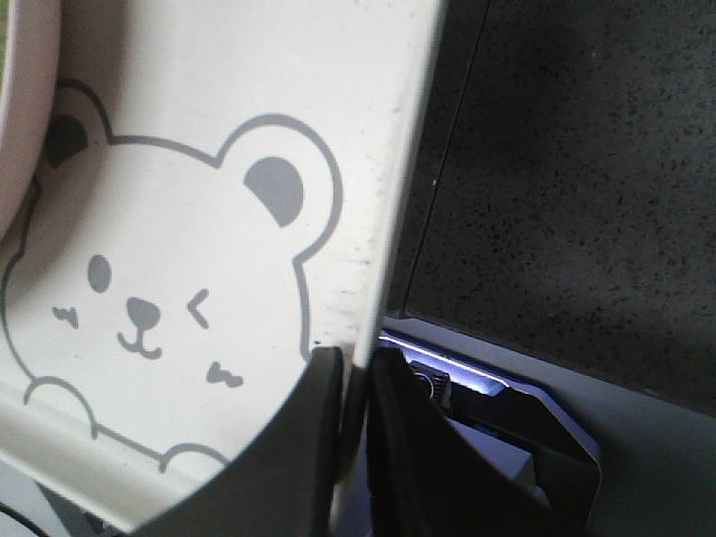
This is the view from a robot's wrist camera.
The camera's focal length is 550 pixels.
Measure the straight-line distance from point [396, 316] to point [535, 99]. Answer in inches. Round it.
Roughly 5in.
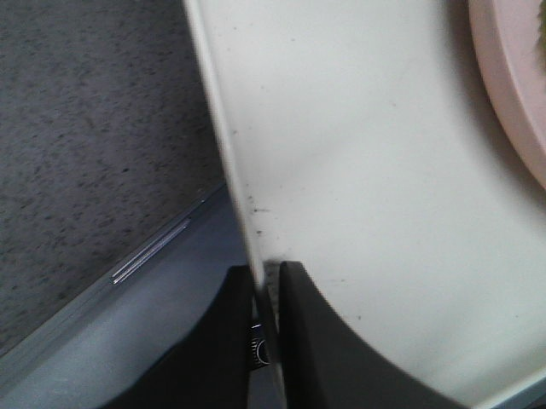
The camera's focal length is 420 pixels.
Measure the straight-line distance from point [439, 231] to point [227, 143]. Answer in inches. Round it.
Roughly 3in.
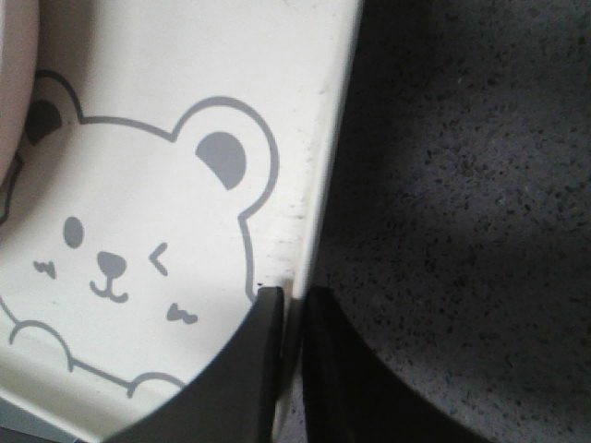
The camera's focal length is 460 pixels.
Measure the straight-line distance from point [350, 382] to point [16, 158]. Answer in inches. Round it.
Roughly 5in.
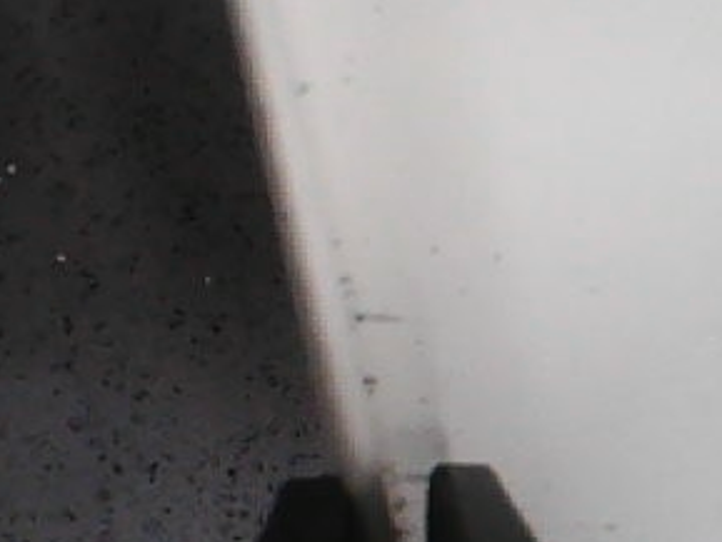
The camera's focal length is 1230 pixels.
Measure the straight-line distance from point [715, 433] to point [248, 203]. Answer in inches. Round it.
Roughly 6in.
